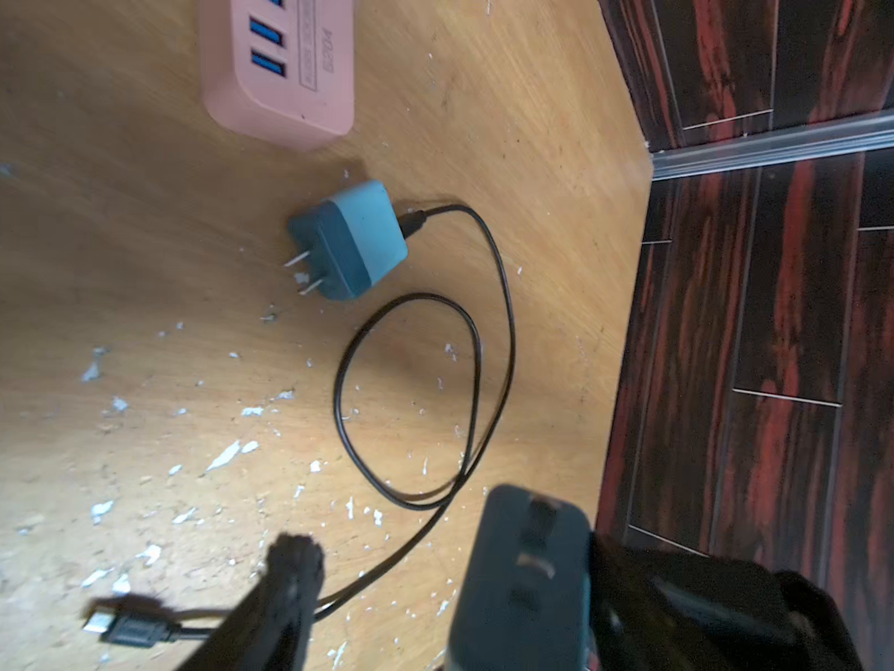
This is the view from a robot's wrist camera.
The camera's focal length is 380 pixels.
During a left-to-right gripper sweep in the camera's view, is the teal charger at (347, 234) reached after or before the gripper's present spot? Before.
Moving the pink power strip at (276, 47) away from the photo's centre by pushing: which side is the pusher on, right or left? Right.
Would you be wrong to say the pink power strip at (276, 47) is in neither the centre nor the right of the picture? No.
